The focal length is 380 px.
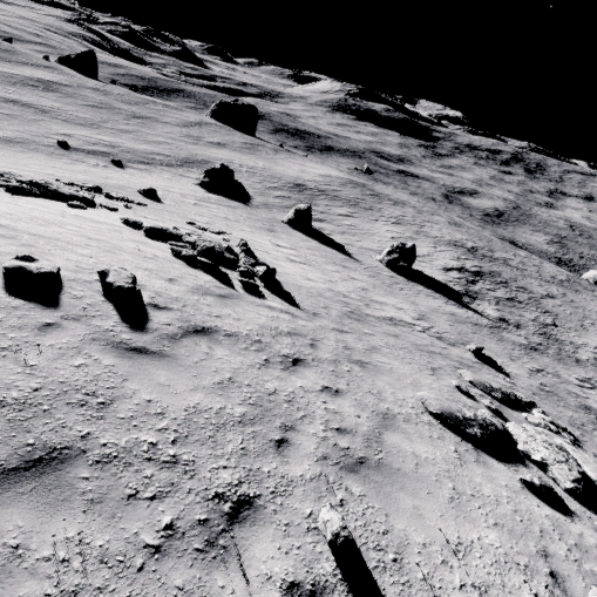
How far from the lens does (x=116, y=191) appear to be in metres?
24.1

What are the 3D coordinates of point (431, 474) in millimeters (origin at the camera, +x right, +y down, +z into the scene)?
(2190, 2941, 6600)

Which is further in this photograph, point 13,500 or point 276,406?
point 276,406

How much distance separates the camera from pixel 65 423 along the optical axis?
427 cm

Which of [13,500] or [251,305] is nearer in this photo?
[13,500]

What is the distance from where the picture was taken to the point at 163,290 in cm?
895

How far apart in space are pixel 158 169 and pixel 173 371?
3798 centimetres

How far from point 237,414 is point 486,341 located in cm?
1854

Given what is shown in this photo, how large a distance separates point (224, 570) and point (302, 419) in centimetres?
292

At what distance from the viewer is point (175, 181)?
1405 inches

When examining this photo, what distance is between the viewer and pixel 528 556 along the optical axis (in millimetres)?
5736

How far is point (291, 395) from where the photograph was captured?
696 centimetres

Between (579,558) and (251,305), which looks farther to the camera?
(251,305)

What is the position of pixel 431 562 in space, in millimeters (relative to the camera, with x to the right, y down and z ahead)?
(1623, 3278, 4932)

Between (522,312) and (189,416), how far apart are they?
31.0 metres

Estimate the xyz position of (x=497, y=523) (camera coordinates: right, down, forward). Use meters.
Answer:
(3.03, 3.45, 6.16)

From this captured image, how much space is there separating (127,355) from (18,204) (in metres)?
9.06

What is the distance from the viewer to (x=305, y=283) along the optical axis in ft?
53.9

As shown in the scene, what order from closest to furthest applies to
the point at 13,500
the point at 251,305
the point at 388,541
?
the point at 13,500 → the point at 388,541 → the point at 251,305

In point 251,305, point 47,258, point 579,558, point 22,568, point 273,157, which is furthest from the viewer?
point 273,157

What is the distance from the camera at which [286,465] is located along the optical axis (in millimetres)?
5351

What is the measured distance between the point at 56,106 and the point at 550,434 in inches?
2695

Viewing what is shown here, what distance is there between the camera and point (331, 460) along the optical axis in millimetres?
5841
